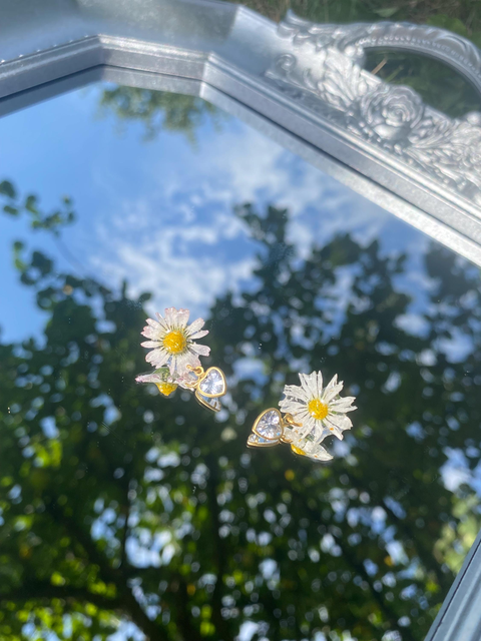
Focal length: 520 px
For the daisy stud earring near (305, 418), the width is 1.9 centimeters.
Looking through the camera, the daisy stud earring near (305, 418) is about 11.6 centimeters away.
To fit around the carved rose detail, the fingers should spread 1.8 centimeters.
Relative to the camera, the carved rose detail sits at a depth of 14.1 centimeters.
